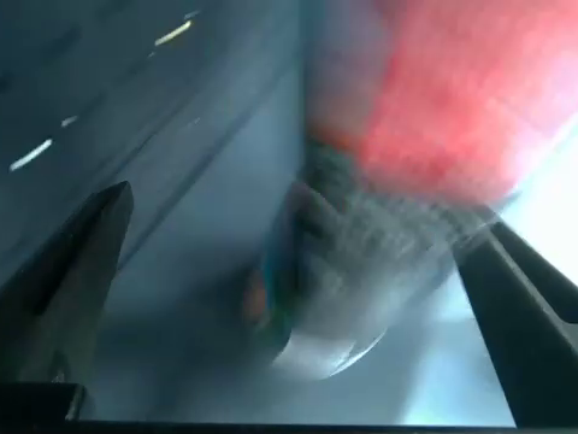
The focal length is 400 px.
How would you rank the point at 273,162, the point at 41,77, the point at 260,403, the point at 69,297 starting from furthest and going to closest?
the point at 273,162 → the point at 260,403 → the point at 41,77 → the point at 69,297

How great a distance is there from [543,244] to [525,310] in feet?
0.624

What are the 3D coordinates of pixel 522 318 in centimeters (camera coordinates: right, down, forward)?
(5.0, 2.2, 9.0)

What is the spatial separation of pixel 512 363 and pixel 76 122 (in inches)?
5.37

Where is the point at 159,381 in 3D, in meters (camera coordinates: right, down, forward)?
(-0.055, 0.071, 0.166)

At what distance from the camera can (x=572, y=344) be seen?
77 mm

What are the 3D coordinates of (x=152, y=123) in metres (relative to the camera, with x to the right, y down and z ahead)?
(-0.056, -0.038, 0.159)

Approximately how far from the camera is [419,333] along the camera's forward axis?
0.649ft

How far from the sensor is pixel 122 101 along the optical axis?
5.37 inches

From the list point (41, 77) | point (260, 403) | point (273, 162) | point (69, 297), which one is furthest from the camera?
point (273, 162)

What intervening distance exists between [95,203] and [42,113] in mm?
32

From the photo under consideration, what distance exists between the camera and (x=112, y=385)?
161mm

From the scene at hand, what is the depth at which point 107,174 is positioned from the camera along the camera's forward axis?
0.484ft

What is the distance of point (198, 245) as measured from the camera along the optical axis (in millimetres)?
202

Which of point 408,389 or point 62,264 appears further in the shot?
point 408,389

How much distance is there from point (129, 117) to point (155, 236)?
74mm

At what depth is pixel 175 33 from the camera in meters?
0.146

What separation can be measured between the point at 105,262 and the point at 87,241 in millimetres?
12

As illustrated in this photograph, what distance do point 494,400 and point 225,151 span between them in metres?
0.186

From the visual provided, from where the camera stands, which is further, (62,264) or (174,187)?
(174,187)

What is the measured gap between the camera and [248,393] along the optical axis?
0.554 feet

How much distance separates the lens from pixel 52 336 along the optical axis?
7.4 centimetres

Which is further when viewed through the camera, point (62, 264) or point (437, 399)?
point (437, 399)
